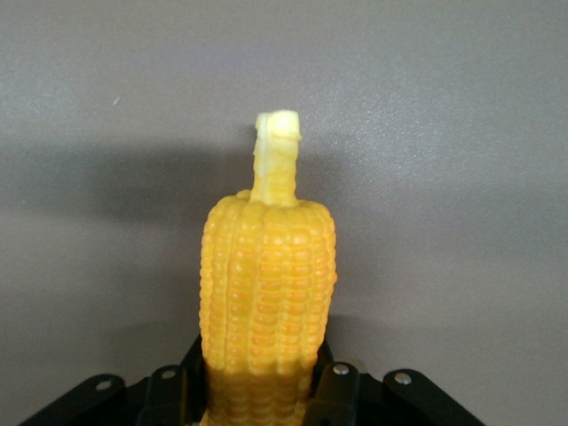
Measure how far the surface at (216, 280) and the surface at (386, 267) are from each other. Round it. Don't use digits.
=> Three inches.
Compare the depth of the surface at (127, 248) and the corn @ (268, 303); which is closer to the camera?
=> The corn @ (268, 303).
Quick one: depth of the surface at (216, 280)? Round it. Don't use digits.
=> Four inches.
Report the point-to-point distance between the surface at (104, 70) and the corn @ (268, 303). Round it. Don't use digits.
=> Four inches.
